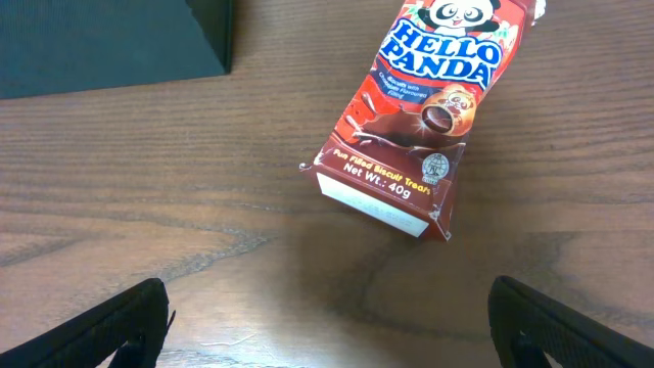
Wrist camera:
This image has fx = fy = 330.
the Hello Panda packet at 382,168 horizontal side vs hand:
right
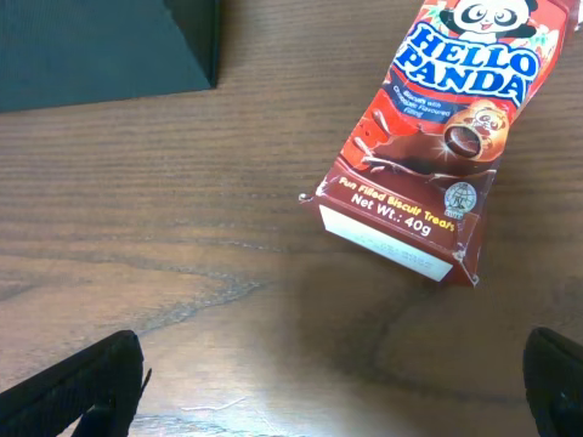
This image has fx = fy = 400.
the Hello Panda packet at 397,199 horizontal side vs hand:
right
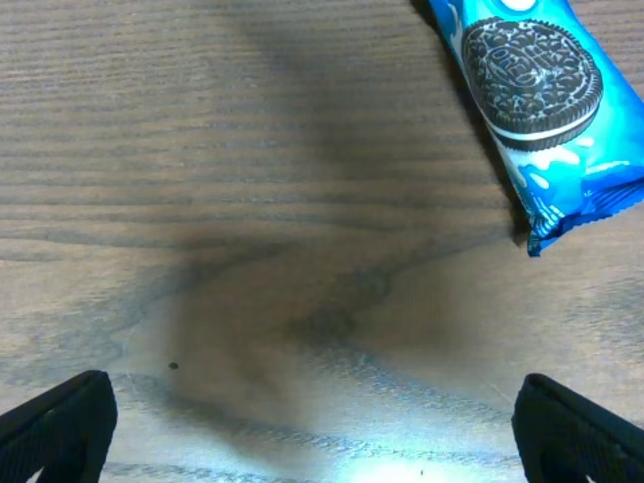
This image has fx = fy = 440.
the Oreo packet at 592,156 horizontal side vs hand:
right
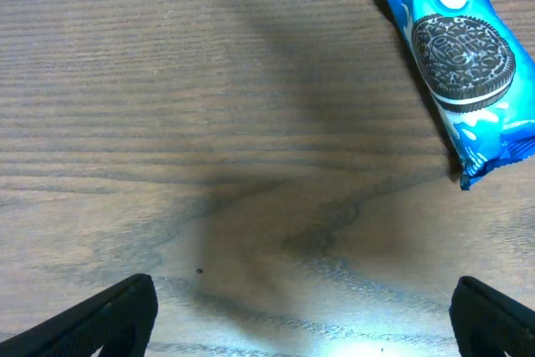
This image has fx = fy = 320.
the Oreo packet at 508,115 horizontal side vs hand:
right
